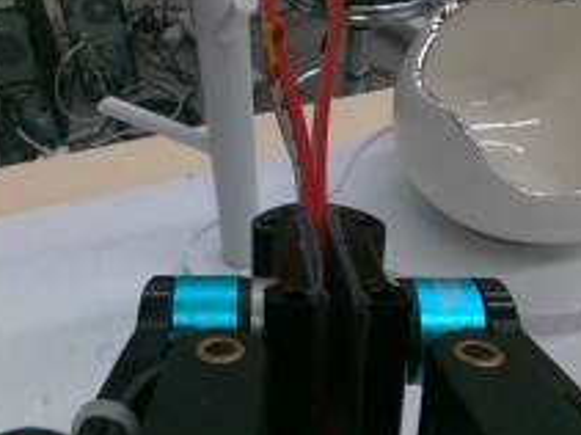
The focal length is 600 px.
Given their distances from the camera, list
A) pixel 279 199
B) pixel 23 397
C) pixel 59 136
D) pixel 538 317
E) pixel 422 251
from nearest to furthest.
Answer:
pixel 23 397
pixel 538 317
pixel 422 251
pixel 279 199
pixel 59 136

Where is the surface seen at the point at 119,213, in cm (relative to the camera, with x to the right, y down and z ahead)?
(-10.1, -0.2, 34.7)

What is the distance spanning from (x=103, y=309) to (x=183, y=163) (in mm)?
139

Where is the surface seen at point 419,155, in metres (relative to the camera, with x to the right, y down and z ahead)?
(0.060, -0.029, 0.286)

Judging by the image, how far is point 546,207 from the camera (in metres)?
0.257

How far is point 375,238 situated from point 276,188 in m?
0.250

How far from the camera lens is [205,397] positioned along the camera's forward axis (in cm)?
6.3

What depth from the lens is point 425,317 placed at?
8.3cm

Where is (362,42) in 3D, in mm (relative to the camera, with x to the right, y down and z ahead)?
(147, -366, 1270)

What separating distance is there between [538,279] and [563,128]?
0.091 metres

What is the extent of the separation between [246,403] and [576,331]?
0.866ft

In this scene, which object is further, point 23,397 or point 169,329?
point 23,397

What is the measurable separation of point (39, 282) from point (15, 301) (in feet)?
0.052

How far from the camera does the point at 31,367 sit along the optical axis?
26.9 cm

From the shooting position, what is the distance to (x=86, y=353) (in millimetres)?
275

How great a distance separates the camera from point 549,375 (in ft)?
0.231

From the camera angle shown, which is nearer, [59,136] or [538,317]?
[538,317]

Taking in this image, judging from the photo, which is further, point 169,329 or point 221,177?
point 221,177

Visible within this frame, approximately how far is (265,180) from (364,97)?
15.2 centimetres

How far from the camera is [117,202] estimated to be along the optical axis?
13.96 inches

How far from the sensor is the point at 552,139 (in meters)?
0.330

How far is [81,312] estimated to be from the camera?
11.51 inches

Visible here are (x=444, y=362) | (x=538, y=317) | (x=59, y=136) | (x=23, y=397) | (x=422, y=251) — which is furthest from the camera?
(x=59, y=136)
